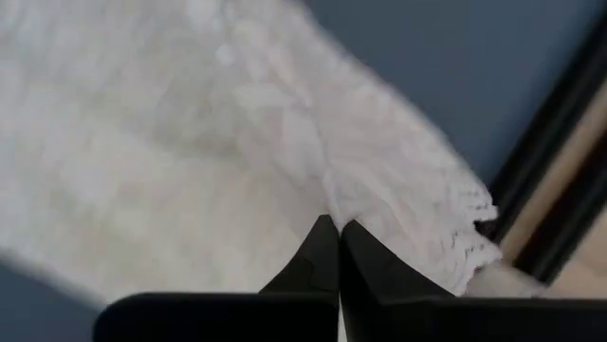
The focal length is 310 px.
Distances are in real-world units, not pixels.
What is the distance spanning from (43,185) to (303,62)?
21.7 centimetres

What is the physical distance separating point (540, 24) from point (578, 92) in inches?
2.42

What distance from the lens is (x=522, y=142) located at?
0.803 ft

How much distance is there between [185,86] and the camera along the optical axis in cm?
22.6

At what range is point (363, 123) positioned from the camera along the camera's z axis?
0.783 ft

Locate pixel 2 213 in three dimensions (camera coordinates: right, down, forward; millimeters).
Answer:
(-229, 31, 231)

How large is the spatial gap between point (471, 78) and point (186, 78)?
0.220 metres

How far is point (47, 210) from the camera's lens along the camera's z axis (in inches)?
9.11

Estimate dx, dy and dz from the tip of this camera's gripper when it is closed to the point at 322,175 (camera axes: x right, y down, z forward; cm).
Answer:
(0.3, -1.6, 13.0)

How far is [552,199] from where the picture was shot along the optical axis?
253mm

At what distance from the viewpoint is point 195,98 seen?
0.228m

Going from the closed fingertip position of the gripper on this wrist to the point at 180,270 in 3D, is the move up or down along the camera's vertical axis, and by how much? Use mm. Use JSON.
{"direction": "down", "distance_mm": 59}

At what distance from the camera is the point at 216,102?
22.8cm

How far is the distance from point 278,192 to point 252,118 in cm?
6.0

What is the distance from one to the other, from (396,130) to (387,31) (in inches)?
2.93

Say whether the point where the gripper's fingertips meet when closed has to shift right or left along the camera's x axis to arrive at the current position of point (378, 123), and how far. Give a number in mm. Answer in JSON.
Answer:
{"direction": "right", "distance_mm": 46}

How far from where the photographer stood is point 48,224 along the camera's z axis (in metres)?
0.233

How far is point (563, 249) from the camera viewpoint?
257mm

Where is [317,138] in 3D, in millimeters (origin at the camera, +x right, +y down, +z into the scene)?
(9, -26, 236)

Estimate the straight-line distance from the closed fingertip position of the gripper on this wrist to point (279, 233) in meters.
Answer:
0.141

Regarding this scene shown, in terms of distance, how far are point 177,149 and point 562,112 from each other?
303mm

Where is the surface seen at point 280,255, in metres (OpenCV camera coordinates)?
(-0.020, 0.066, 0.245)
